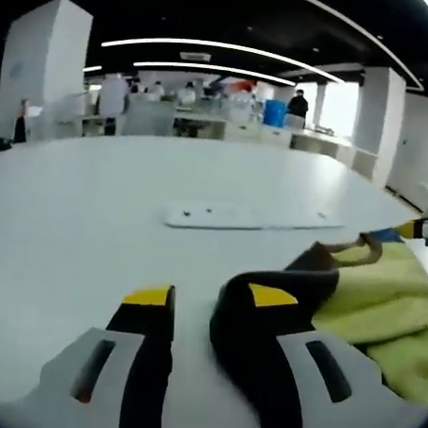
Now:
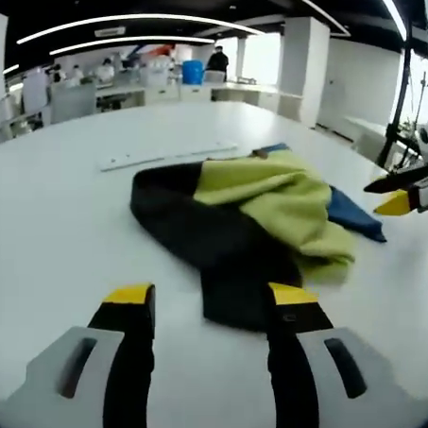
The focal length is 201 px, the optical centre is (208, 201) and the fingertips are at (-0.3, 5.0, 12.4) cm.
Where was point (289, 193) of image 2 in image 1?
[427, 339]
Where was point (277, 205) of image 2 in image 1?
[414, 361]
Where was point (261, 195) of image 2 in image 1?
[399, 339]
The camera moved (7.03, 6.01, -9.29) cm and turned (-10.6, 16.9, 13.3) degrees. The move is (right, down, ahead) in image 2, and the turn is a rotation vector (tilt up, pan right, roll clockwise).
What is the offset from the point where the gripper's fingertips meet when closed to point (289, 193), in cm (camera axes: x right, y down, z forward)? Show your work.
Match in image 1: (427, 339)
Lens distortion: too large to triangulate
Depth ≈ 21.0 cm
Right of the camera ≈ 9.0 cm
Down from the camera ≈ -1.0 cm
Offset = (right, down, depth) - fingertips = (9.0, -1.0, 21.0) - (-0.3, 5.0, 12.4) = (9.3, -6.0, 8.6) cm
Between the fingers? no
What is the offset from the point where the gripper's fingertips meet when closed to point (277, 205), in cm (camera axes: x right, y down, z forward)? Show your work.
Match in image 1: (414, 361)
Lens distortion: too large to triangulate
Depth ≈ 19.4 cm
Right of the camera ≈ 6.9 cm
Down from the camera ≈ 0.4 cm
Offset = (right, down, depth) - fingertips = (6.9, 0.4, 19.4) - (-0.3, 5.0, 12.4) = (7.2, -4.6, 7.0) cm
Between the fingers? no
